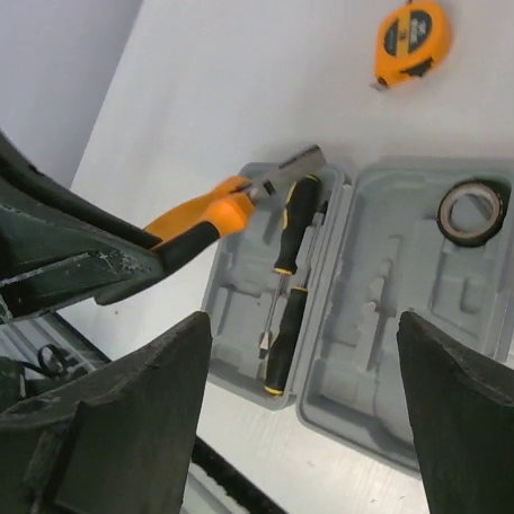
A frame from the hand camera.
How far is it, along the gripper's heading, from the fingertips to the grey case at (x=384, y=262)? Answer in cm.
12.8 cm.
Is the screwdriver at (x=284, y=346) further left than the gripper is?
Yes.
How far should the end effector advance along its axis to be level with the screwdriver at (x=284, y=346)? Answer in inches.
3.4 in.
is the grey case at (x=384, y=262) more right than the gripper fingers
Yes.
